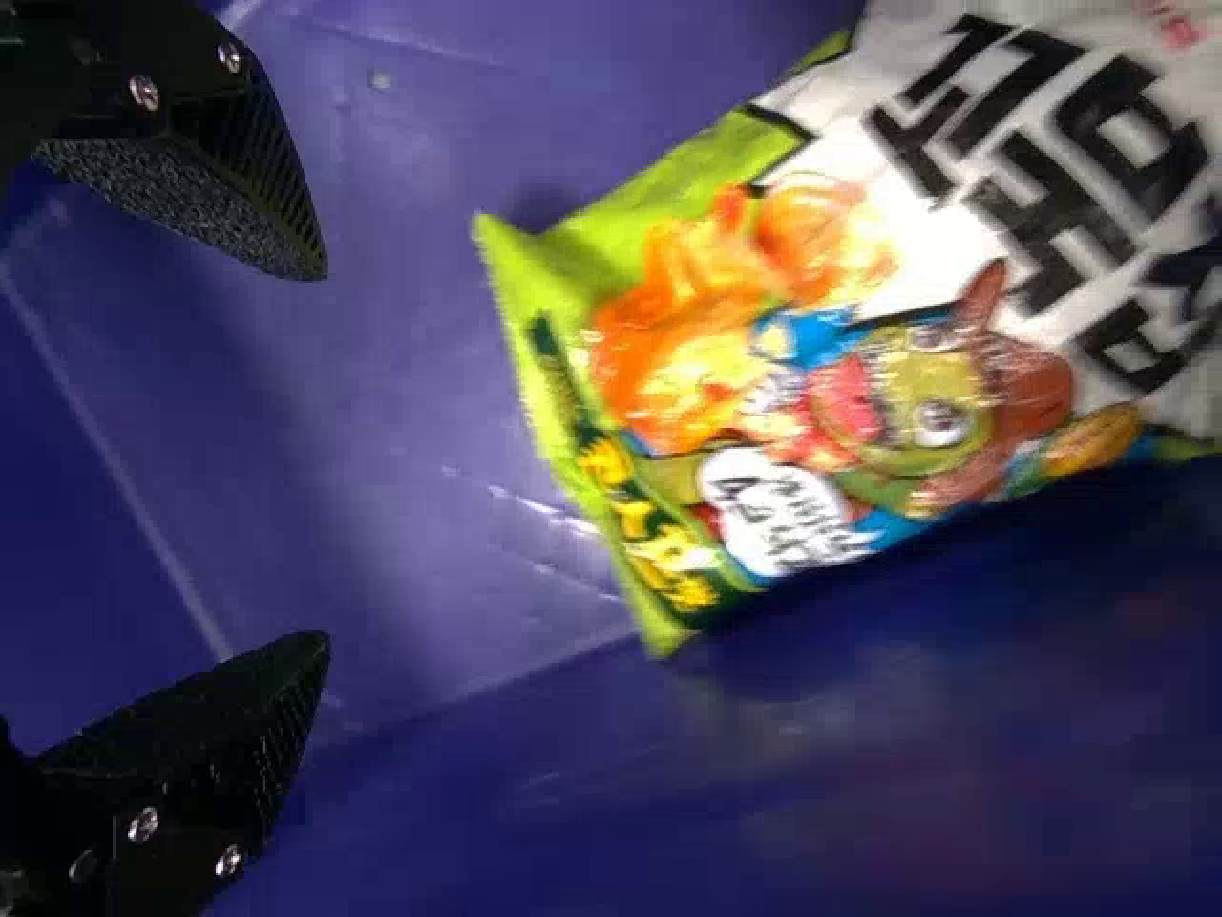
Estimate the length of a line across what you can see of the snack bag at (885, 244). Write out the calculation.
Real size ~ 15.0 cm
Edge pixels: (815, 53), (980, 503)
Size in pixels = sqrt((980 - 815)**2 + (503 - 53)**2) = 479 px
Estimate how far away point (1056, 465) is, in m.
0.223
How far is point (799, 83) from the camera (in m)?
0.233
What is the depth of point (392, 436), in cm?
34.7
